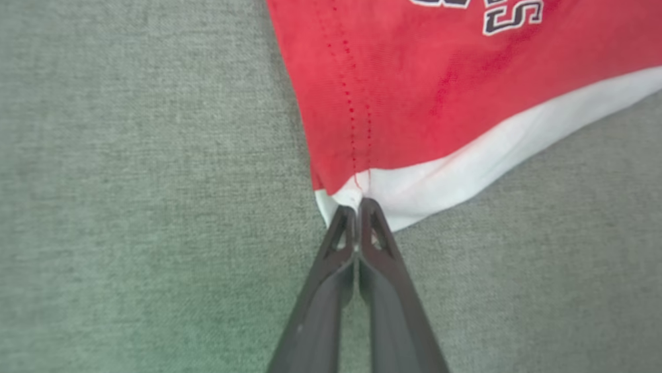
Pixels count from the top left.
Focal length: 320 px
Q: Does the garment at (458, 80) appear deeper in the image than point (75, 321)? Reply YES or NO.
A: YES
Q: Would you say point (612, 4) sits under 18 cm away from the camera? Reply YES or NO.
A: YES
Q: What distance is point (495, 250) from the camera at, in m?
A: approx. 0.103 m
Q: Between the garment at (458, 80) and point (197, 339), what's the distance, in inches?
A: approx. 4.7 in
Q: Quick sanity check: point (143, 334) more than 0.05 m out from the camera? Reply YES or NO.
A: YES
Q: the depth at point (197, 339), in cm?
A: approx. 9.2 cm
